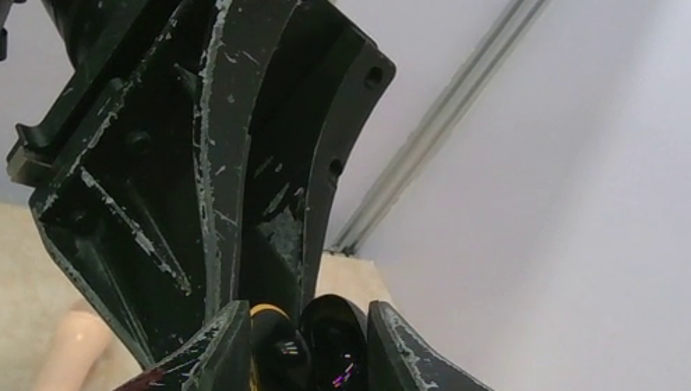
Determine whether the surface at (345, 150) is positioned at a distance of less than 30 centimetres from the camera.
Yes
The surface at (345, 150) from the surface at (472, 275), distance?
Approximately 62.8 centimetres
Estimate how far the surface at (515, 59) lies from the surface at (575, 236) in the physical scene.
Approximately 25.2 centimetres
In this picture, how far from the camera is the surface at (515, 59)?
Approximately 80.3 centimetres
